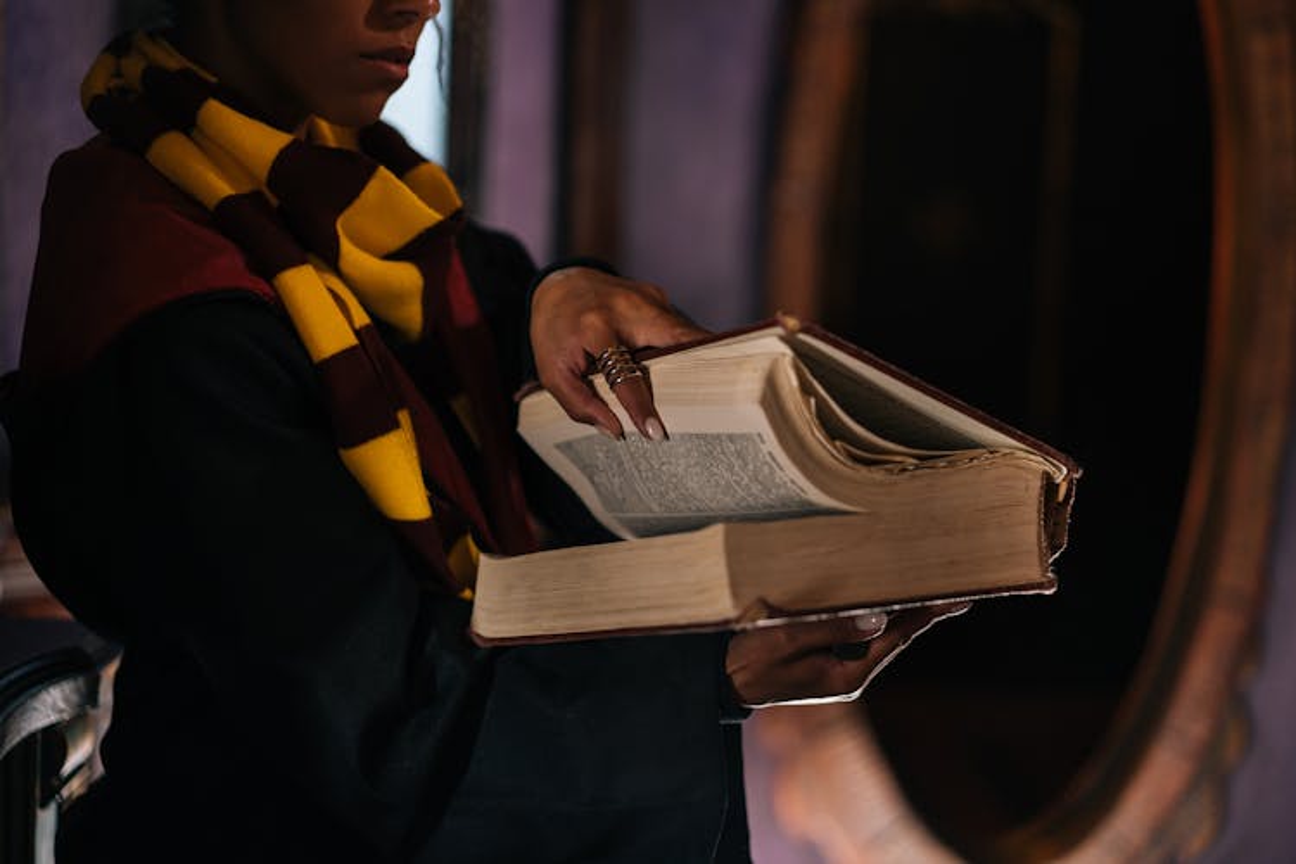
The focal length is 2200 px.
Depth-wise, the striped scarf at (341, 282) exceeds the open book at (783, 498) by 21 centimeters.
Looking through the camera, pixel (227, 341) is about 115 centimeters away.
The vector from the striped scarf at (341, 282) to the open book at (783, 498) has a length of 34 centimeters.
